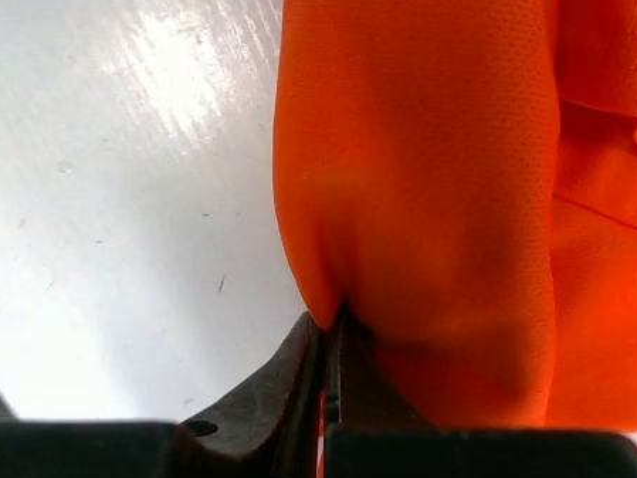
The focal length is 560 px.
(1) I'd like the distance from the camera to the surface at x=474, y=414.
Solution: It's roughly 129 mm from the lens.
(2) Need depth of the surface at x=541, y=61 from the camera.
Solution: Depth: 106 mm.
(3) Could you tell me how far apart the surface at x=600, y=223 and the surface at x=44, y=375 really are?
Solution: They're about 161 mm apart.
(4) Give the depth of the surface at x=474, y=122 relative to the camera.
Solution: Depth: 108 mm.
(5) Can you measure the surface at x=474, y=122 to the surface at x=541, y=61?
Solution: Just about 17 mm.
